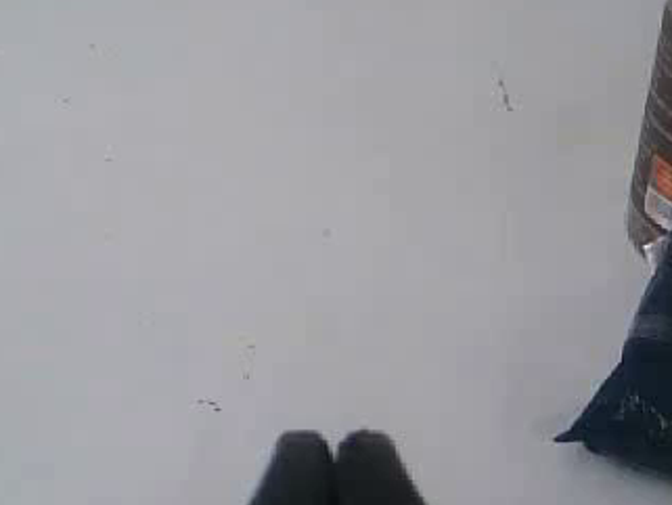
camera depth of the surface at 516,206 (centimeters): 40.5
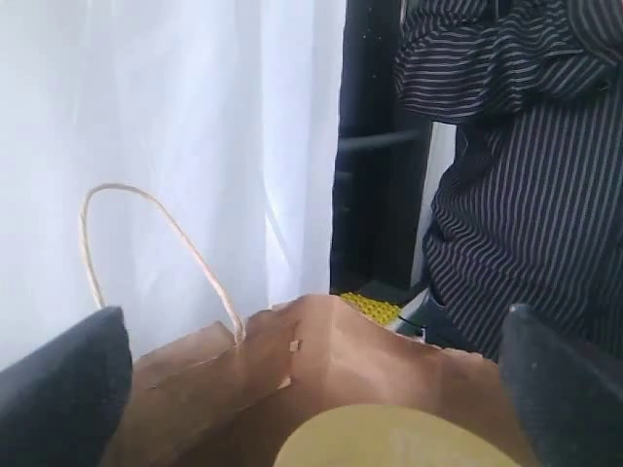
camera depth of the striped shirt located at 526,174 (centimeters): 56.4
